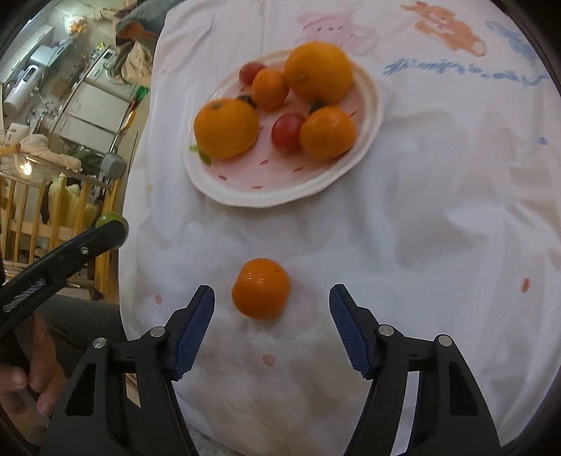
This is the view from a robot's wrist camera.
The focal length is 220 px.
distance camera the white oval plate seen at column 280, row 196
15.3 centimeters

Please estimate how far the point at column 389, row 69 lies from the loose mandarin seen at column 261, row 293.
23.2 centimeters

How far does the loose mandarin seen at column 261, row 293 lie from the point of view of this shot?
13.6 centimeters

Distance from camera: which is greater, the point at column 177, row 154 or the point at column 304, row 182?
the point at column 177, row 154

